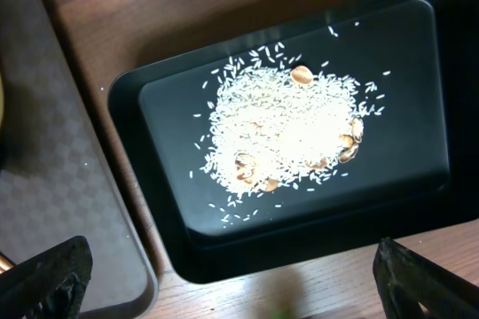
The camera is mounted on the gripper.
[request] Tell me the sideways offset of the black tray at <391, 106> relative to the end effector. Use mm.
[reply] Right 136mm.
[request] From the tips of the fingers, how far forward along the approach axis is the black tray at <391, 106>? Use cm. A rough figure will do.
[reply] Approx. 17cm.
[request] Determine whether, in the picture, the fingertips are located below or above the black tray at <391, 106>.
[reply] Below.
